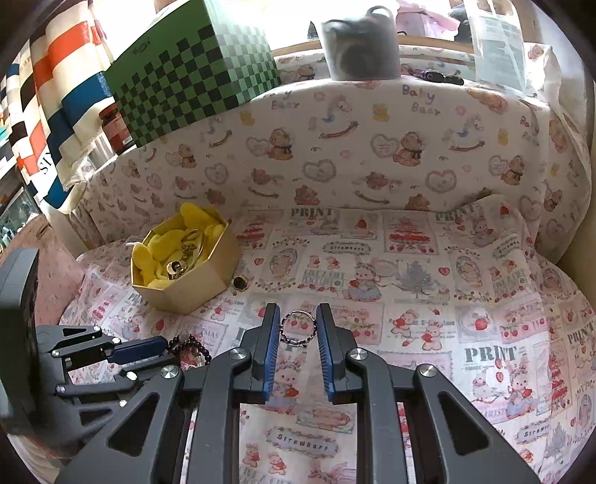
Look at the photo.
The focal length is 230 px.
In this photo, does the surface at (x=209, y=239) lie less than 9.7 cm from the point the shot was taken from? Return a boolean.

False

Any idea how far the printed cloth at (x=428, y=298) is from the surface at (x=252, y=327), in centimetres? Digits only.

14.4

distance from camera to the printed cloth at (x=428, y=298), in centimetres? Digits only.

15.7

Please compare the surface at (x=355, y=384) and the gold hexagonal box at (x=186, y=289) and say which is nearer to the camera.

surface at (x=355, y=384)

Which sits closer to the camera, the bear-print backrest at (x=354, y=149) or the surface at (x=252, y=327), in this frame?

surface at (x=252, y=327)

Work out whether the surface at (x=184, y=114) or the green checkered box at (x=194, y=75) is the more distant one.

surface at (x=184, y=114)

